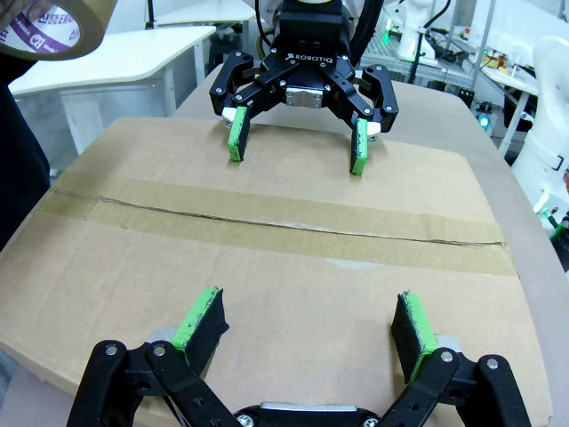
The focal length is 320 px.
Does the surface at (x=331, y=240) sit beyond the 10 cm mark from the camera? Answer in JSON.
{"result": true}
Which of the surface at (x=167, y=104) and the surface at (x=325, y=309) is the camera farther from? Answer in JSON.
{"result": "surface at (x=167, y=104)"}
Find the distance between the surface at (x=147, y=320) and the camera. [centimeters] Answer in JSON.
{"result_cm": 13.9}
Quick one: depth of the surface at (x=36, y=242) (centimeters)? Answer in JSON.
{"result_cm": 16.8}
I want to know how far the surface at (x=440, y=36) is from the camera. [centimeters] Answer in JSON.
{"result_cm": 191.3}
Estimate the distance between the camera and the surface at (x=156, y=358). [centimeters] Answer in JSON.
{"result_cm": 8.9}
